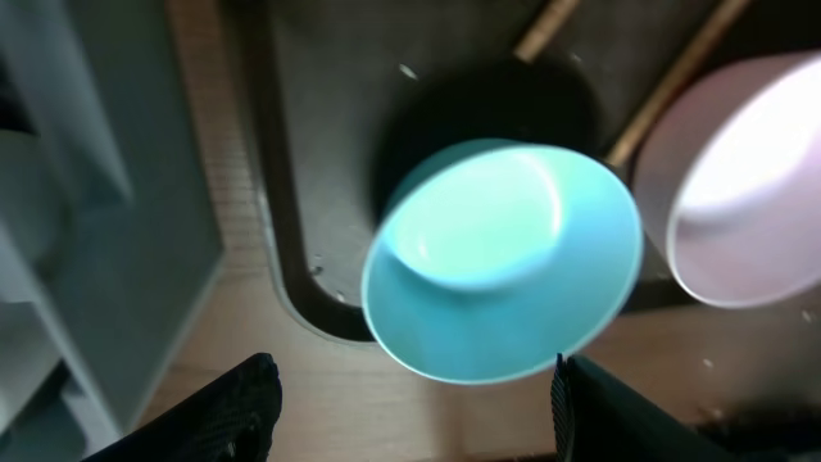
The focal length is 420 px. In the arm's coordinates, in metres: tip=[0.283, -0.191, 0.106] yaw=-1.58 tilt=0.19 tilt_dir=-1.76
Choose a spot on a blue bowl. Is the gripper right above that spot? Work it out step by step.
Blue bowl: pixel (503, 263)
Spot straight below the gripper: (378, 237)
Offset right in the picture ~ 0.071 m
Offset up in the picture ~ -0.046 m
Picture right, in the arm's axes = (cos(yaw), sin(yaw)) = (cos(-1.58), sin(-1.58)) = (-0.009, -1.000)
Picture up, in the arm's axes = (-sin(yaw), cos(yaw)) = (1.000, -0.009)
Move = offset right * picture right + offset up * picture up = 0.071 * (-0.009, -1.000) + (-0.046) * (1.000, -0.009) = (-0.047, -0.071) m
Target = tip + move = (0.283, -0.191) + (-0.047, -0.071) = (0.236, -0.262) m
Length of the move = sqrt((-0.047)**2 + (-0.071)**2) = 0.085 m
Lined up (within 0.02 m)? 0.085 >= 0.02, so no
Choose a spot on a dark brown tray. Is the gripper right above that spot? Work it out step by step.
Dark brown tray: pixel (317, 50)
Spot straight below the gripper: (378, 237)
Offset right in the picture ~ -0.018 m
Offset up in the picture ~ 0.060 m
Picture right, in the arm's axes = (cos(yaw), sin(yaw)) = (cos(-1.58), sin(-1.58)) = (-0.009, -1.000)
Picture up, in the arm's axes = (-sin(yaw), cos(yaw)) = (1.000, -0.009)
Move = offset right * picture right + offset up * picture up = -0.018 * (-0.009, -1.000) + 0.060 * (1.000, -0.009) = (0.060, 0.017) m
Target = tip + move = (0.283, -0.191) + (0.060, 0.017) = (0.343, -0.174) m
Length of the move = sqrt(0.060**2 + 0.017**2) = 0.062 m
Lined up (within 0.02 m)? 0.062 >= 0.02, so no
